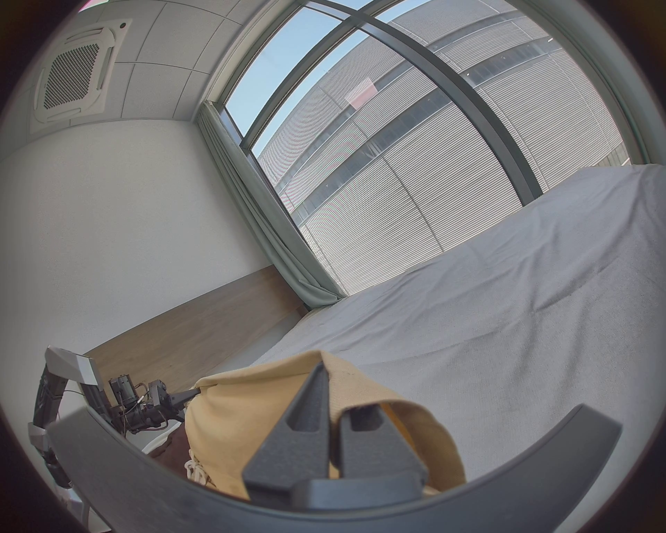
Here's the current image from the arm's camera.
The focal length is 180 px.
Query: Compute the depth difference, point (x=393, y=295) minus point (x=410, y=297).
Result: Roughly 121 millimeters
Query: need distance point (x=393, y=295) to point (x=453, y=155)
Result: Roughly 822 millimeters
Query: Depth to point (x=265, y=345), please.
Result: Roughly 1040 millimeters
